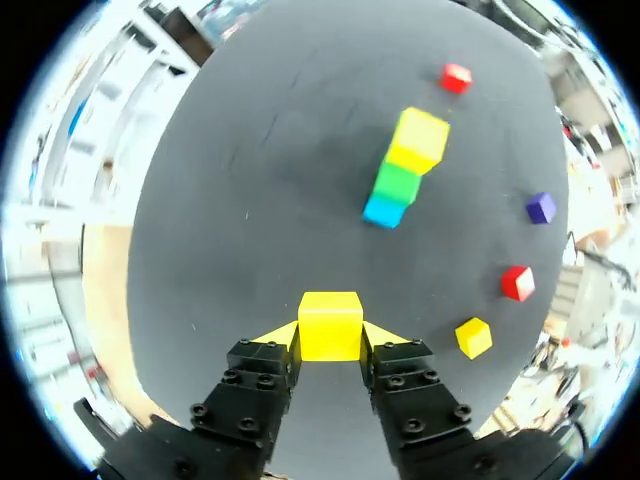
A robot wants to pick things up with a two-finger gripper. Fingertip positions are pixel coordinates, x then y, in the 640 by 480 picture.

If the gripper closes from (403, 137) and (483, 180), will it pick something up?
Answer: No

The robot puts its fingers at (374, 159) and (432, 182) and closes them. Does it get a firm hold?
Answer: Yes

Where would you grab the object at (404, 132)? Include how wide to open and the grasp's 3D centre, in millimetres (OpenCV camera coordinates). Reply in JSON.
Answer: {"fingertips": [[368, 157], [435, 188]], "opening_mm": 55, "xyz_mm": [53, -52, 141]}

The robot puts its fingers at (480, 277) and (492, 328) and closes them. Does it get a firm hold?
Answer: No

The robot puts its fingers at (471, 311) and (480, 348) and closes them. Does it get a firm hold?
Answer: Yes

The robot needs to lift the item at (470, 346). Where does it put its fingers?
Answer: [[449, 351], [489, 319]]

